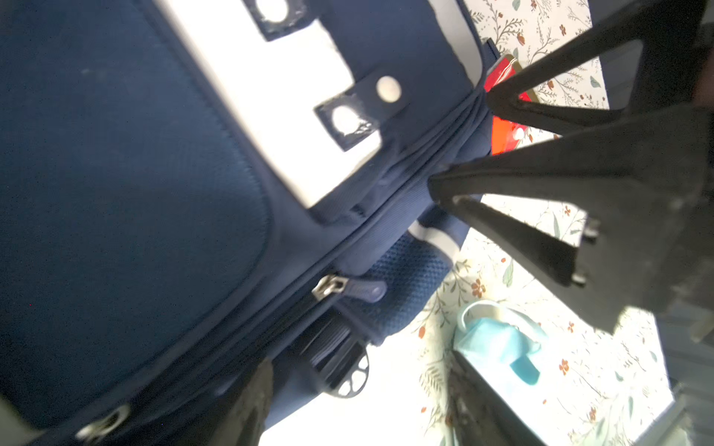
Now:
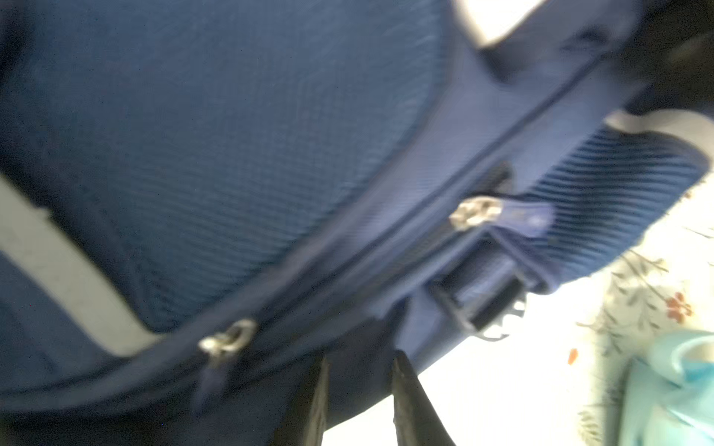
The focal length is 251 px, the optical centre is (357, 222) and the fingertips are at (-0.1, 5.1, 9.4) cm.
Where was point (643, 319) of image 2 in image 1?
[460, 299]
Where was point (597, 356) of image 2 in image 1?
[436, 330]
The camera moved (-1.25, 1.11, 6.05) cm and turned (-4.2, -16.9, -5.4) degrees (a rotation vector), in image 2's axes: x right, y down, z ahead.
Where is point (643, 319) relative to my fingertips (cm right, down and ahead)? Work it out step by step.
Same point in image 1: (460, 299)
Lens distortion: small
With the camera's turn undone = (460, 299) rotated by (4.2, 16.9, 5.4) degrees = (549, 306)
Disparity in x = 549 - 643 = -94 px
Pixels from centre = 549 - 357 = 192 px
Depth = (focal length · move right - pixels from centre · move ahead) / disparity = (251 · (-1.25) - 192 · 6.05) / (-94) = (-313.75 - 1161.6) / (-94) = -1475.35 / (-94) = 15.7 cm
Right of the camera ≈ 18.0 cm
Down from the camera ≈ 5.6 cm
From the fingertips = (right, down, depth) - fingertips = (18.0, 5.6, 15.7) - (-0.1, 5.1, 9.4) = (18.1, 0.5, 6.3) cm
Between the fingers? no
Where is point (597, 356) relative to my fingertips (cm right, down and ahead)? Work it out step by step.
Same point in image 1: (436, 330)
Lens distortion: small
With the camera's turn undone = (436, 330) rotated by (4.2, 16.9, 5.4) degrees = (512, 334)
Disparity in x = 512 - 597 = -85 px
Pixels from centre = 512 - 357 = 155 px
Depth = (focal length · move right - pixels from centre · move ahead) / disparity = (251 · (-1.25) - 155 · 6.05) / (-85) = (-313.75 - 937.75) / (-85) = -1251.5 / (-85) = 14.7 cm
Right of the camera ≈ 14.1 cm
Down from the camera ≈ 7.4 cm
From the fingertips = (right, down, depth) - fingertips = (14.1, 7.4, 14.7) - (-0.1, 5.1, 9.4) = (14.2, 2.3, 5.3) cm
Between the fingers? no
